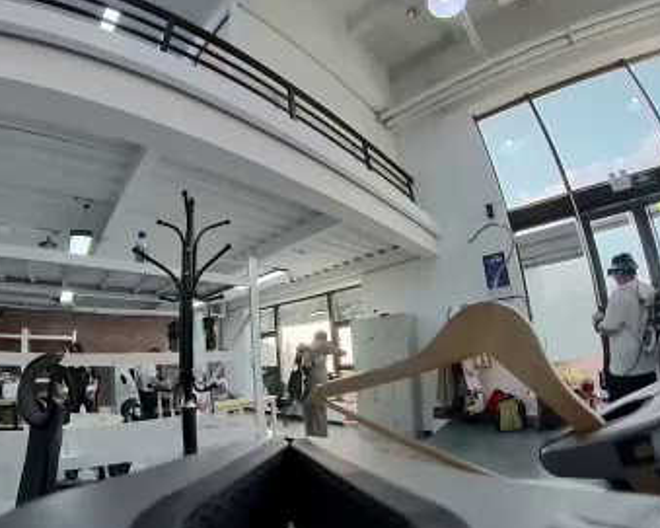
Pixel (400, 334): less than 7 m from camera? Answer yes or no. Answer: yes
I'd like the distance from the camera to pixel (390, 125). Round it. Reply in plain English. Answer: I'd estimate 4.6 m.
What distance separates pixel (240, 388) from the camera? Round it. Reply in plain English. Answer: Roughly 5.3 m from the viewpoint.
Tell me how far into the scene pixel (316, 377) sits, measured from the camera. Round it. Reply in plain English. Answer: I'd estimate 3.3 m.
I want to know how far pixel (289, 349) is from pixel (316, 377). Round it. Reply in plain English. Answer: Roughly 2.5 m.
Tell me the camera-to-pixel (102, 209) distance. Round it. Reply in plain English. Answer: Roughly 2.3 m from the viewpoint.
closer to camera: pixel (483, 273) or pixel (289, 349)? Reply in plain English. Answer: Going with pixel (483, 273).
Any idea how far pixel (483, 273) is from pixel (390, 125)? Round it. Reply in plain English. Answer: Estimated: 2.7 m.
